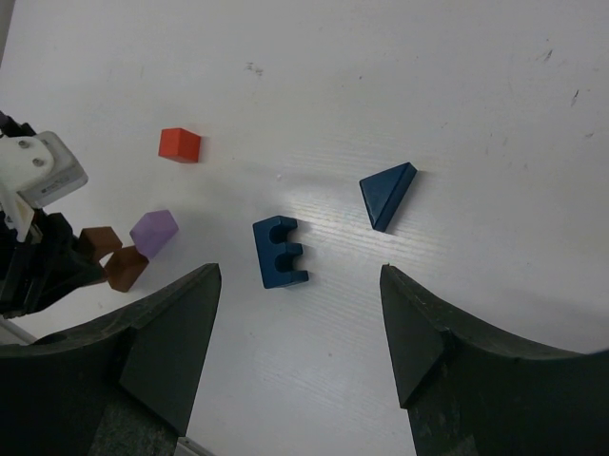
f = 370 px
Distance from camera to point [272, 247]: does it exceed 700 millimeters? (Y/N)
N.
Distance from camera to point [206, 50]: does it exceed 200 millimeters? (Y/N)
Y.
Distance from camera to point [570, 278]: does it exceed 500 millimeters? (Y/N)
N.
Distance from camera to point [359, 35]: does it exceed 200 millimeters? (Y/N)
Y.
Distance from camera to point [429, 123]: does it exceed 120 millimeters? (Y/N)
Y.
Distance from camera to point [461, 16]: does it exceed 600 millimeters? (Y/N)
N.
